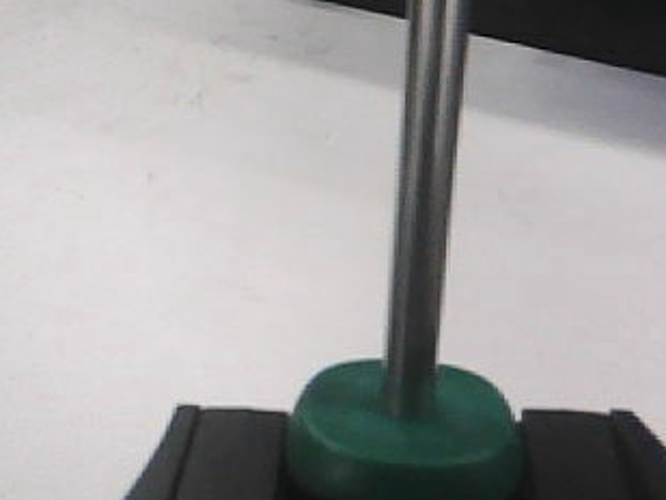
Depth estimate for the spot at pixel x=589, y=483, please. The depth is 4 in.
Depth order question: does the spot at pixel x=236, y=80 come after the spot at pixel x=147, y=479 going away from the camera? yes
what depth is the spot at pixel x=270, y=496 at 4 in from the camera.
